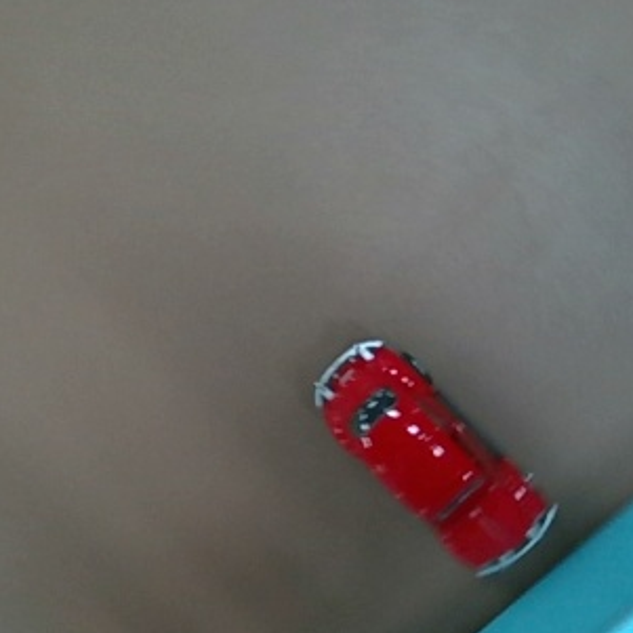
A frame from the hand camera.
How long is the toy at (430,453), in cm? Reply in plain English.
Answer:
At its longest, the toy at (430,453) measures roughly 11.2 cm.
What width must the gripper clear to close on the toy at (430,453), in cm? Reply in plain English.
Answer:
To fit around the toy at (430,453), the fingers should spread 4.4 cm.
